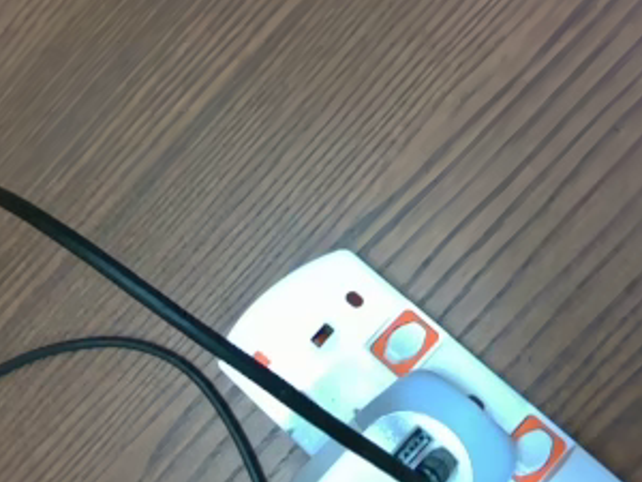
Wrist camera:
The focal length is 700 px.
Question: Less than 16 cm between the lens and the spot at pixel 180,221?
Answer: No

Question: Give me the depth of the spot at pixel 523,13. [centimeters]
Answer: Approximately 28.7 cm

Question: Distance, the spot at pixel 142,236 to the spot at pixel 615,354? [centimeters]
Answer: Approximately 19.2 cm

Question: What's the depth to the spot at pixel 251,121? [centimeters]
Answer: Approximately 29.9 cm

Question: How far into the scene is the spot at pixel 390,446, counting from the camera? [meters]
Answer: Approximately 0.207 m

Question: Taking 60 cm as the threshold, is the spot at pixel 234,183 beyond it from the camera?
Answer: No

